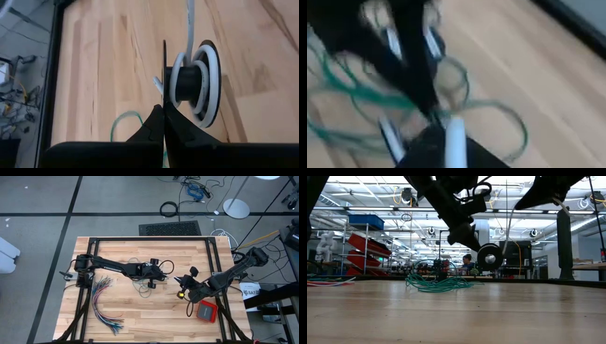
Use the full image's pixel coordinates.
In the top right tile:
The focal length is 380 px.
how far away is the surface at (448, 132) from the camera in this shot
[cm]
10.0cm
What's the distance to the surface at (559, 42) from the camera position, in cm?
50.6cm
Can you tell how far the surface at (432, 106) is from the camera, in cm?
24.2cm
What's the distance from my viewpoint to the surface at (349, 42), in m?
0.199m
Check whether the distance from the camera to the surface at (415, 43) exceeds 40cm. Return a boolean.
False
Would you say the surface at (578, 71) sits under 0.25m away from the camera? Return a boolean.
False
